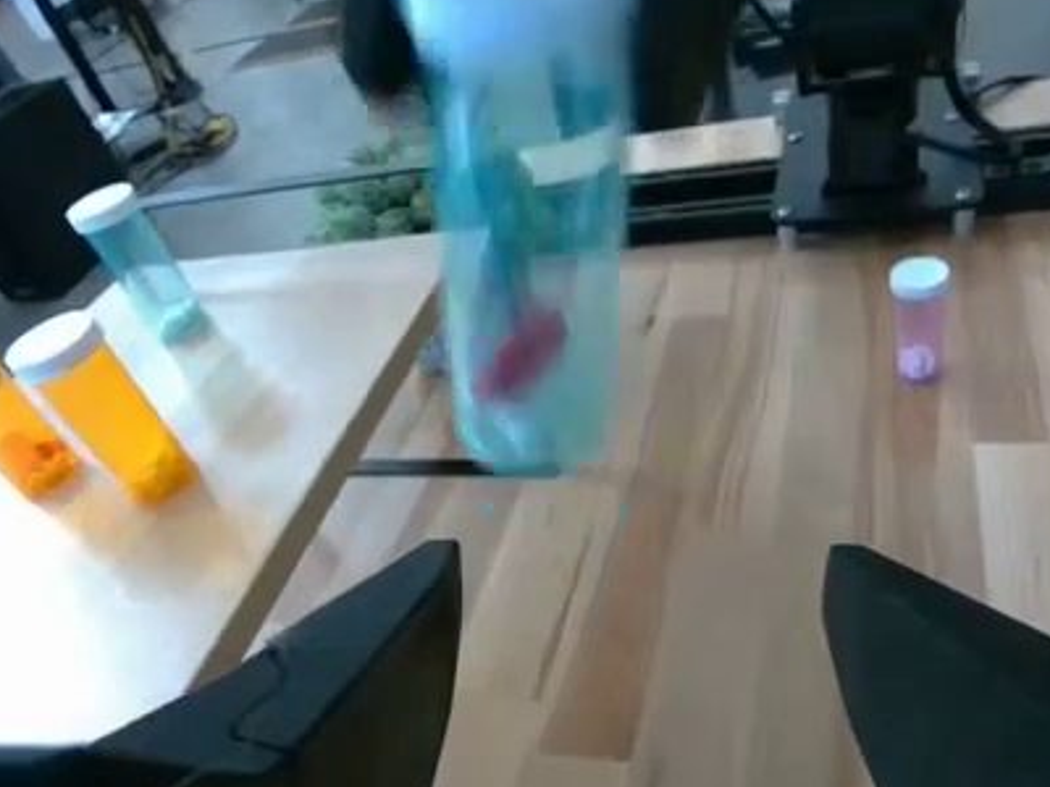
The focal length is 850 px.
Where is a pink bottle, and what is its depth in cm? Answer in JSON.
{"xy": [920, 321], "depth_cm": 41.6}
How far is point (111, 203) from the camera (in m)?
0.329
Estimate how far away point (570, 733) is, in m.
0.342
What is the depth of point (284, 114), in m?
3.884
